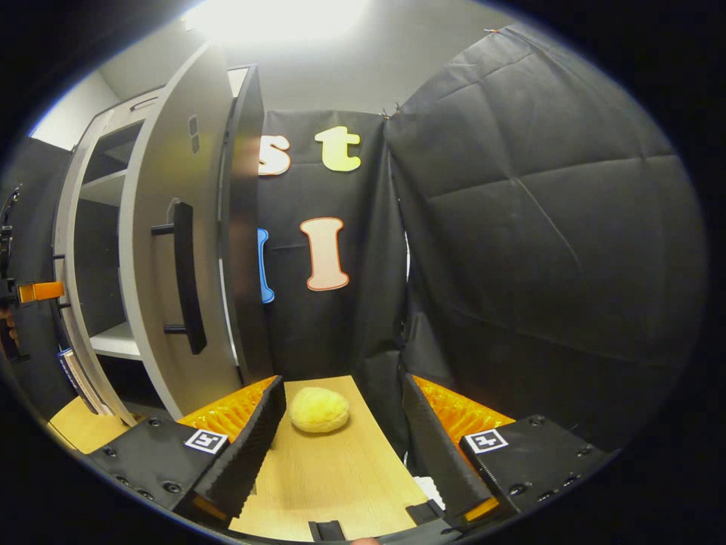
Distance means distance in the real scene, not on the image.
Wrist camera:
Euclidean the point at (426, 271)–the point at (370, 249) ... 247 mm
estimated depth of the point at (505, 138) ... 369 mm
depth to the point at (256, 391) ... 114 mm
the point at (370, 249) z distance from camera ... 930 mm
farthest of the point at (214, 201) and the point at (371, 112) ... the point at (371, 112)
